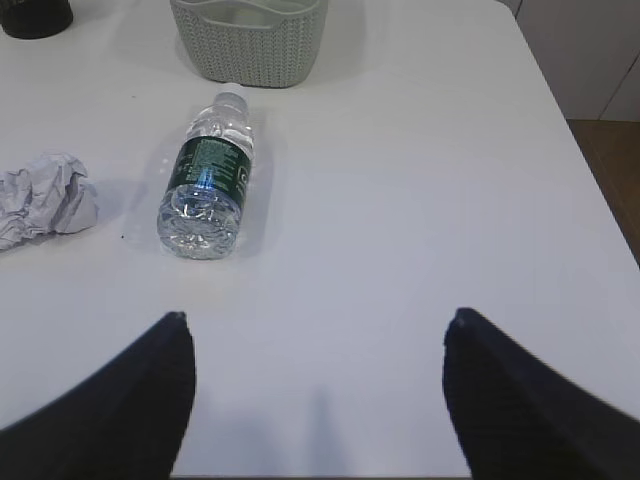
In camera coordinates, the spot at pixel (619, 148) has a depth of 62.8 inches.
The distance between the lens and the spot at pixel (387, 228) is 16.4 inches.
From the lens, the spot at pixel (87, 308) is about 14.1 inches away.
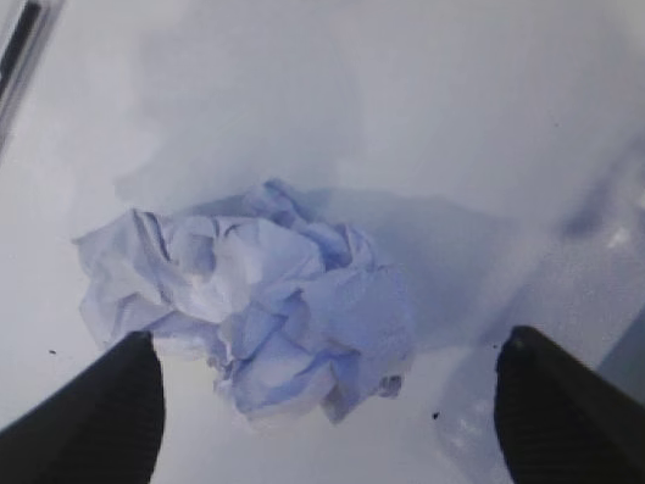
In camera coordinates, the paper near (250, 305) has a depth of 5.3 inches.
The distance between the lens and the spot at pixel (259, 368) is 5.1 inches.
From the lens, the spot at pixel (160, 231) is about 6.0 inches away.
